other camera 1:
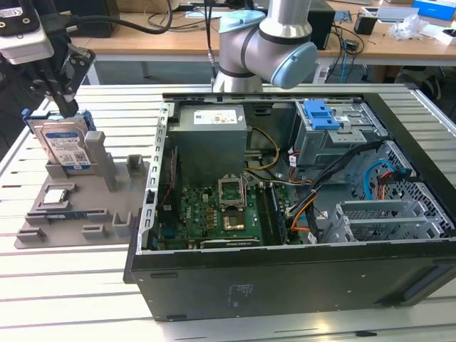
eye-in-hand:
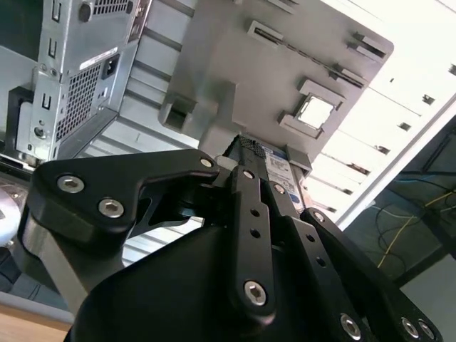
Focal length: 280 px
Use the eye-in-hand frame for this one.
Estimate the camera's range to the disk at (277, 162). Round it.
34 cm
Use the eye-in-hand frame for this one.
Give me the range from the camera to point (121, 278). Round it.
6 cm
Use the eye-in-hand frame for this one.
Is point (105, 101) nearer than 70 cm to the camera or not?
yes
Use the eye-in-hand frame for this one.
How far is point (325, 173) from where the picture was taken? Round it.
41 cm
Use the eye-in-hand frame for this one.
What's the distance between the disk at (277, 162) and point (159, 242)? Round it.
28 cm
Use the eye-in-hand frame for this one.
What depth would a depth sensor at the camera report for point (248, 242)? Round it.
8 cm
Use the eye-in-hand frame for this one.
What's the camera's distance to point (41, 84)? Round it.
19 cm
